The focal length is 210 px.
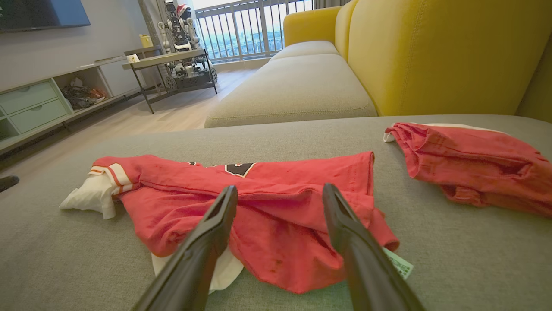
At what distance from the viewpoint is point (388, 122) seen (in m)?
0.399

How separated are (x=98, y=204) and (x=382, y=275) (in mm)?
317

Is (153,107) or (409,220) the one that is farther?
(153,107)

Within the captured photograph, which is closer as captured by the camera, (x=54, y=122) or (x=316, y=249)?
(x=316, y=249)

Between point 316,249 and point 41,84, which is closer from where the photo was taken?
point 316,249

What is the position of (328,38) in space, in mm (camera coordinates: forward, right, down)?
(2433, 606, -1551)

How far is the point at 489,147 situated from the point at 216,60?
4420mm

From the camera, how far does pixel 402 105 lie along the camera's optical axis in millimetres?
542

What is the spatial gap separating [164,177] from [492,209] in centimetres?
34.1

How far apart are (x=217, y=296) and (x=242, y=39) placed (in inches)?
167.83

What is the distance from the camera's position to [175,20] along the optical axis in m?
2.492

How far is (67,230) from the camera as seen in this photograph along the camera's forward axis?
0.260 m

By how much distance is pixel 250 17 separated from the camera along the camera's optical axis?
11.347 feet

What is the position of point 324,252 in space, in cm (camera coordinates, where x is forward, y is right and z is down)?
(16.3, 3.7, 6.2)

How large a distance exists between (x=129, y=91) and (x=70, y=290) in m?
2.912

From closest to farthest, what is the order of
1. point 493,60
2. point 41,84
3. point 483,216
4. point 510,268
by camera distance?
point 510,268
point 483,216
point 493,60
point 41,84

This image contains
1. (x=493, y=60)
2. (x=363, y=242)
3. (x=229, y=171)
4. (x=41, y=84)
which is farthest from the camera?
(x=41, y=84)

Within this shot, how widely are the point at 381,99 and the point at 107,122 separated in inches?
96.03

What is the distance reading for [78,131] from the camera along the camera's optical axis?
1951mm

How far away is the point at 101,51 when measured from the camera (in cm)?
241.0

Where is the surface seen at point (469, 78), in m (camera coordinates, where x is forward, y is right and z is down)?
(0.468, 0.442, -0.214)

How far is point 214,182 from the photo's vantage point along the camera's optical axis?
0.718ft

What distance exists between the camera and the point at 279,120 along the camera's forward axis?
2.122 ft
